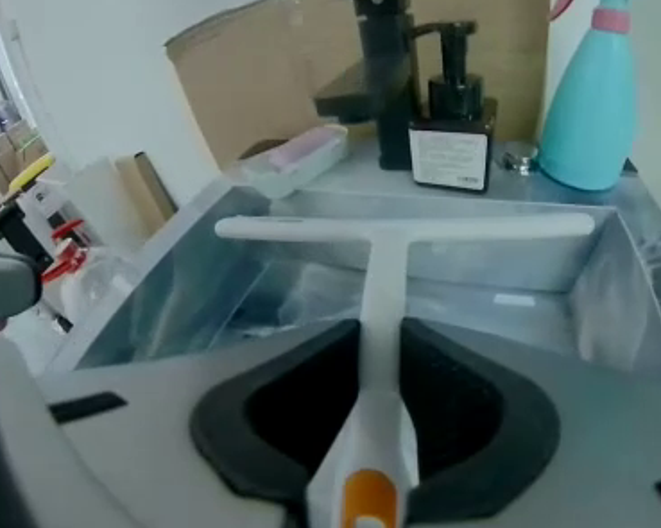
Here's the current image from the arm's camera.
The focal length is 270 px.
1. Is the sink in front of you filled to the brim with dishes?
No, there isn't a pile of dishes in the sink.
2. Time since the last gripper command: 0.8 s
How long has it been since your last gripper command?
It has been 0.8 s since the last gripper command.
3. Which is the far one, the surface at (314, 272) or the squeegee near (407, 224)?
surface at (314, 272)
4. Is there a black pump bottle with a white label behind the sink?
Yes, there is
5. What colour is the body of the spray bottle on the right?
Light blue or turquoise
6. How far does the camera sit from the surface at (613, 176) (meters)? Just the number.
0.145
